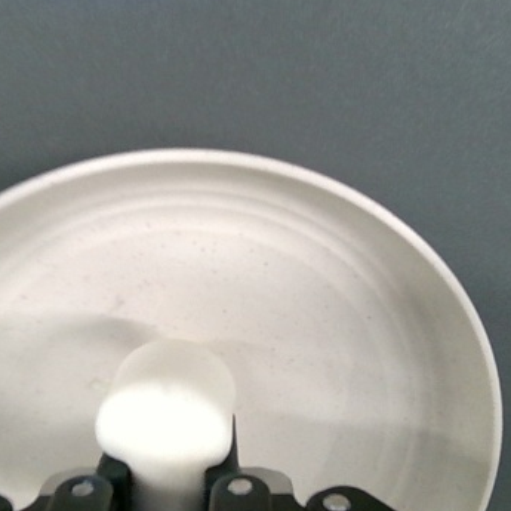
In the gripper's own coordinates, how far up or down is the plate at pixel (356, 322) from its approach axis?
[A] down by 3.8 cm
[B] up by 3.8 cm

[B]

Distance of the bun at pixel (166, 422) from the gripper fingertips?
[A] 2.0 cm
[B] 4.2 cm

[B]

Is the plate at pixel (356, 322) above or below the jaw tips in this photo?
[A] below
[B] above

[B]

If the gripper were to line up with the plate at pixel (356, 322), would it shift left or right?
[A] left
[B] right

[B]

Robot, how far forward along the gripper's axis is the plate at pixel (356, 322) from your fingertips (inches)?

0.9 in

